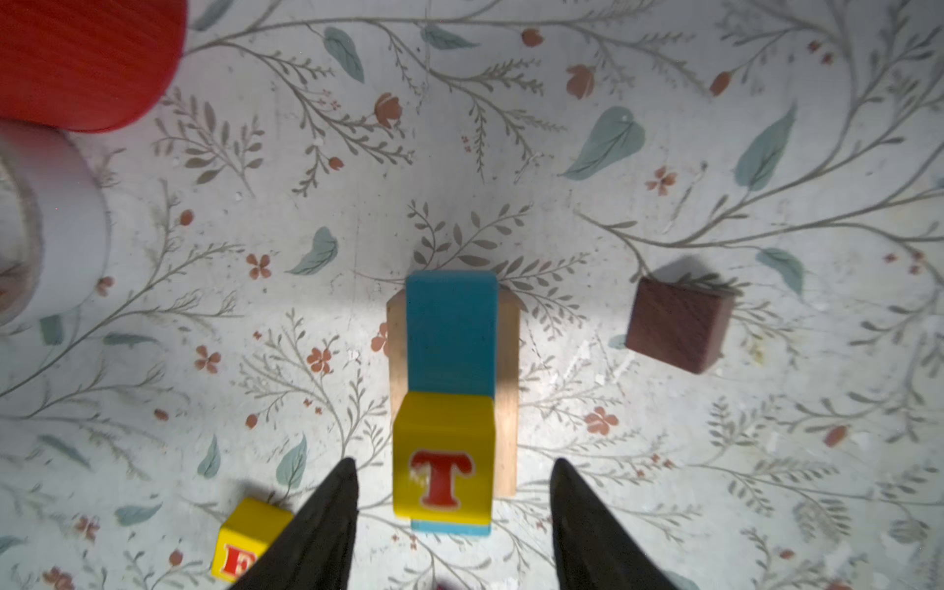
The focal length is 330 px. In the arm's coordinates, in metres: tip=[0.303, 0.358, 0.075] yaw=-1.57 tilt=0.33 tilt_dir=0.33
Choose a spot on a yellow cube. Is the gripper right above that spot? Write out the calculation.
Yellow cube: pixel (444, 425)
Going straight down, the gripper lands at: (451, 478)
Offset right in the picture ≈ -0.002 m
Offset up in the picture ≈ 0.015 m
Picture right, in the arm's axes = (cos(yaw), sin(yaw)) = (cos(-1.57), sin(-1.57)) = (0.001, -1.000)
Picture up, in the arm's axes = (-sin(yaw), cos(yaw)) = (1.000, 0.001)
Move = offset right · picture right + offset up · picture up = -0.002 · (0.001, -1.000) + 0.015 · (1.000, 0.001) = (0.015, 0.002) m
Goal = tip + move = (0.303, 0.358) + (0.015, 0.002) = (0.318, 0.360) m
Distance to move = √(0.015² + 0.002²) = 0.015 m
Lined up (within 0.02 m)? 0.015 < 0.02, so yes
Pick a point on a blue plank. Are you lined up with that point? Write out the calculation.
Blue plank: pixel (450, 298)
Going straight down, the gripper lands at: (451, 478)
Offset right in the picture ≈ -0.002 m
Offset up in the picture ≈ 0.046 m
Picture right, in the arm's axes = (cos(yaw), sin(yaw)) = (cos(-1.57), sin(-1.57)) = (0.001, -1.000)
Picture up, in the arm's axes = (-sin(yaw), cos(yaw)) = (1.000, 0.001)
Move = offset right · picture right + offset up · picture up = -0.002 · (0.001, -1.000) + 0.046 · (1.000, 0.001) = (0.046, 0.002) m
Goal = tip + move = (0.303, 0.358) + (0.046, 0.002) = (0.349, 0.360) m
Distance to move = √(0.046² + 0.002²) = 0.046 m
Lined up (within 0.02 m)? 0.046 ≥ 0.02, so no
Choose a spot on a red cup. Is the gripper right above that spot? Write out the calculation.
Red cup: pixel (90, 56)
Going straight down, the gripper lands at: (451, 478)
Offset right in the picture ≈ -0.129 m
Offset up in the picture ≈ 0.122 m
Picture right, in the arm's axes = (cos(yaw), sin(yaw)) = (cos(-1.57), sin(-1.57)) = (0.001, -1.000)
Picture up, in the arm's axes = (-sin(yaw), cos(yaw)) = (1.000, 0.001)
Move = offset right · picture right + offset up · picture up = -0.129 · (0.001, -1.000) + 0.122 · (1.000, 0.001) = (0.122, 0.129) m
Goal = tip + move = (0.303, 0.358) + (0.122, 0.129) = (0.425, 0.487) m
Distance to move = √(0.122² + 0.129²) = 0.178 m
Lined up (within 0.02 m)? 0.178 ≥ 0.02, so no
